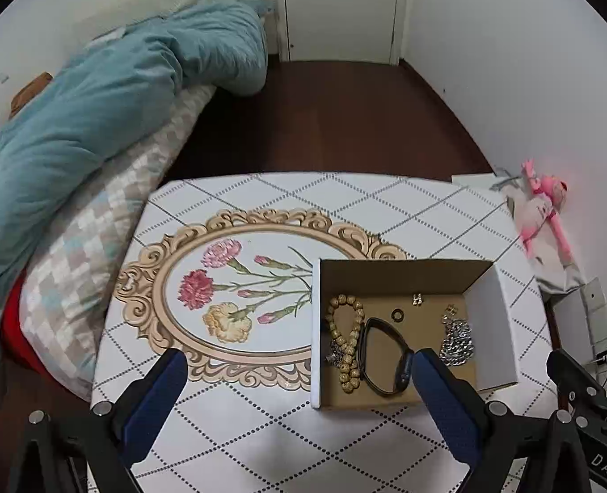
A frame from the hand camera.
depth of the black watch located at [383, 356]
In inches, please. Just the number. 9.5
Please tell me the depth of the open cardboard box located at [491, 324] as seen from the camera. In inches, please. Just the number. 8.4
What's the distance from my viewpoint to the spot at [200, 211] (inches)? Just the number. 13.8
